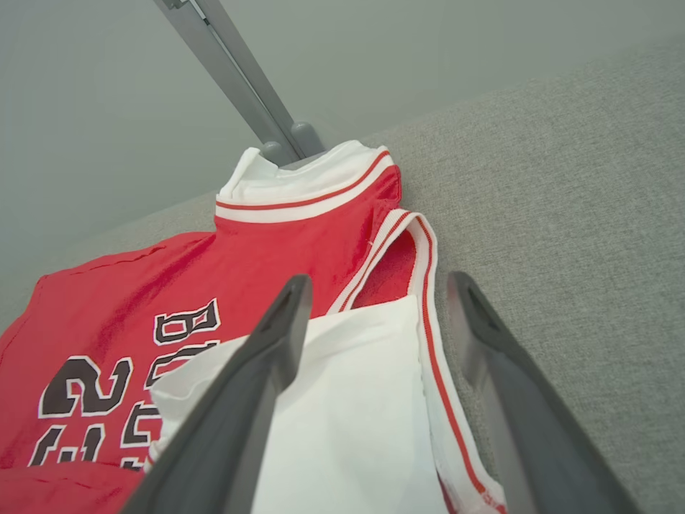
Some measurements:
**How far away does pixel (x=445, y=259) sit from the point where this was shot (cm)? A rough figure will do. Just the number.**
19

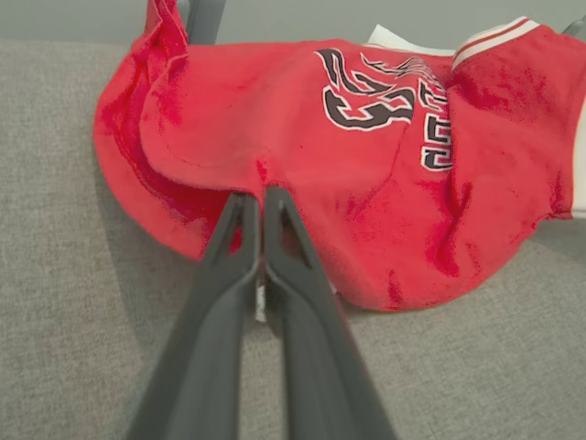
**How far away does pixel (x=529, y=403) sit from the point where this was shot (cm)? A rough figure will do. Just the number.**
21

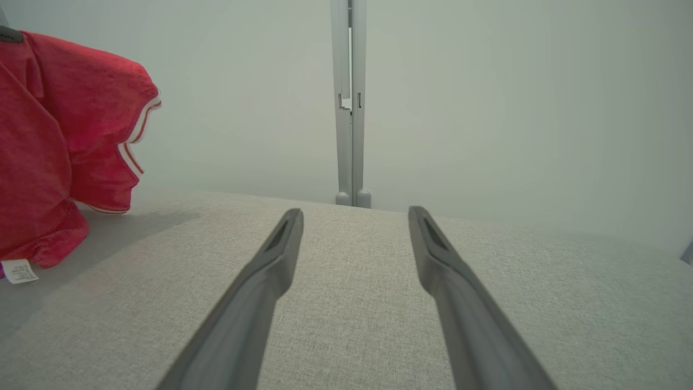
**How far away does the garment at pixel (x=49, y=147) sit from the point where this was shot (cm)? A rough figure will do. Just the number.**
27

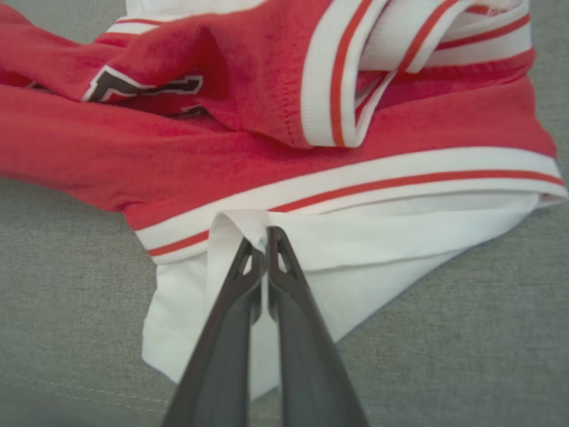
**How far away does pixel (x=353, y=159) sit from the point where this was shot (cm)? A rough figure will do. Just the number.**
11

